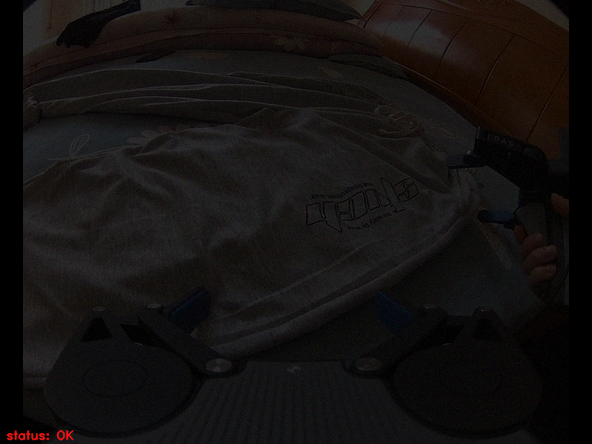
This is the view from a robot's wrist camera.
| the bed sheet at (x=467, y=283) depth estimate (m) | 0.195 |
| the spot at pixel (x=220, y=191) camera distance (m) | 0.207 |
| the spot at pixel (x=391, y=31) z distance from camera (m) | 1.023 |
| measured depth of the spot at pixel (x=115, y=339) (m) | 0.061 |
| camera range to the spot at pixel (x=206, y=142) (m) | 0.243 |
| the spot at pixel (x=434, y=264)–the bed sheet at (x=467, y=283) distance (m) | 0.042 |
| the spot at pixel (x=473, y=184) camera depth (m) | 0.281 |
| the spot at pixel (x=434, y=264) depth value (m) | 0.204 |
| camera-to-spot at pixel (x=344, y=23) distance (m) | 0.819 |
